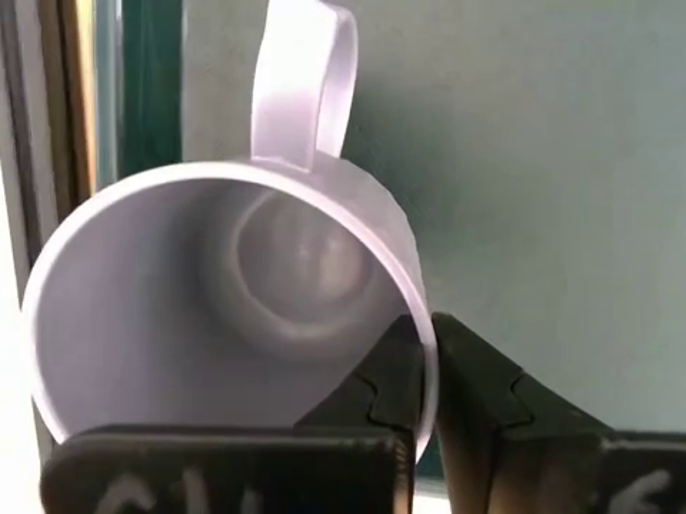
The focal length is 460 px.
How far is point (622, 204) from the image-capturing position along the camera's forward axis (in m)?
0.17

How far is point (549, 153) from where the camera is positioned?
16.8 centimetres

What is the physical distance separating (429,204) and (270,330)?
0.08 metres

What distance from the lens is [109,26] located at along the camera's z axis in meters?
0.15

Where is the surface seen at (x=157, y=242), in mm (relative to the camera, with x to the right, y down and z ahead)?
(-48, -4, 123)

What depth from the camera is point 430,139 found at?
17.1cm

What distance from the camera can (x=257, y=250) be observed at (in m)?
0.15

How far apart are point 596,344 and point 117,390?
17.1 cm

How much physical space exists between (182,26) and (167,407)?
134 mm

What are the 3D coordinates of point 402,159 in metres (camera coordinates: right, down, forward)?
(0.023, -0.037, 0.174)

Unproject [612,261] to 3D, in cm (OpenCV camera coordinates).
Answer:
(10.5, 0.2, 17.3)

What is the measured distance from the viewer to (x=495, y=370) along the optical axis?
76 millimetres

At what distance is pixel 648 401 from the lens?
0.18 metres

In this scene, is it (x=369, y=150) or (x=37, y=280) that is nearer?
(x=37, y=280)

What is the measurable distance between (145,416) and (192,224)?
53mm

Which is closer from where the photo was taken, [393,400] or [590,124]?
[393,400]

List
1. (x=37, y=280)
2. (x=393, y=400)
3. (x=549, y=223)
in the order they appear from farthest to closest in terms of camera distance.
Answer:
(x=549, y=223) > (x=37, y=280) > (x=393, y=400)

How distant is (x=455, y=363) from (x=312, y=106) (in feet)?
0.18

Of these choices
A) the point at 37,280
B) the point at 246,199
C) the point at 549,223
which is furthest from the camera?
the point at 549,223

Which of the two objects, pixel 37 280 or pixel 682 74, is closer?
pixel 37 280

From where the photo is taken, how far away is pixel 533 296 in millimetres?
180

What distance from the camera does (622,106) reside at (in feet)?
0.53

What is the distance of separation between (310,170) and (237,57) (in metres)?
0.10
